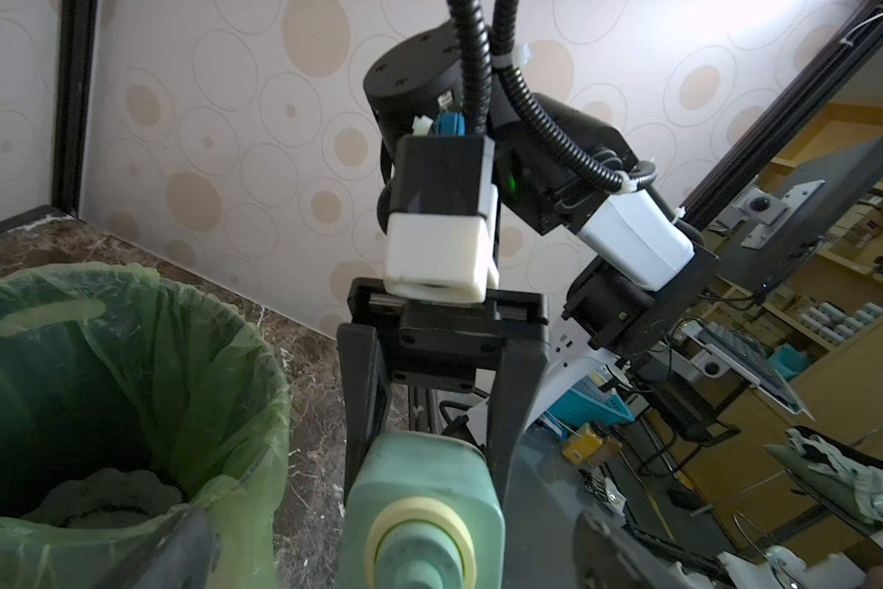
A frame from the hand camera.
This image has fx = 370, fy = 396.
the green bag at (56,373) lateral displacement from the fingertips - Left by 26.3 cm.
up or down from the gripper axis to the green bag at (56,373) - Down.
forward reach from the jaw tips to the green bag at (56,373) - 18.2 cm.
